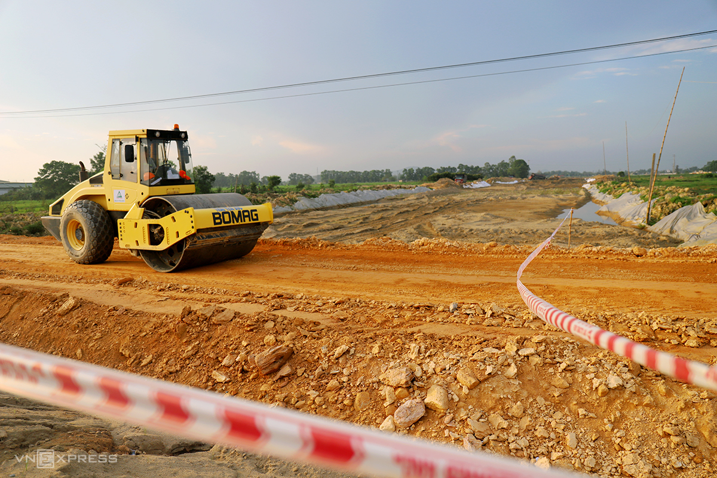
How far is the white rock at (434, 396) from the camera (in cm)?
381.1
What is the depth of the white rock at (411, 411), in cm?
376.0
